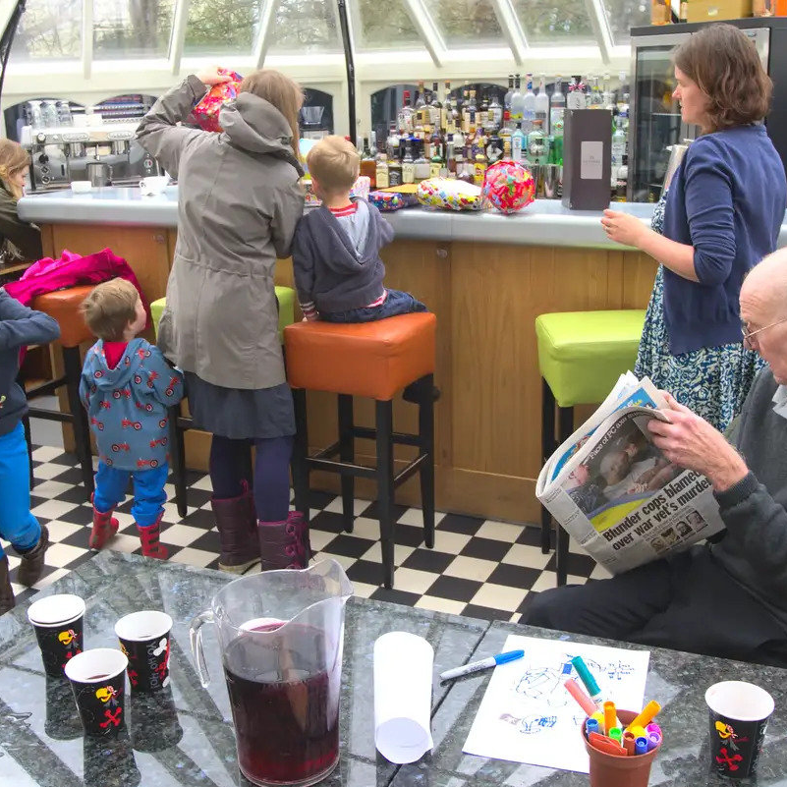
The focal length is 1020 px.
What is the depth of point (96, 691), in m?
1.55
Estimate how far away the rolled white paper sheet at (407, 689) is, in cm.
155.8
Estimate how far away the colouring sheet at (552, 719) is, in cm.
160.0
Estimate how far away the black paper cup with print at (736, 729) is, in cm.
139.8
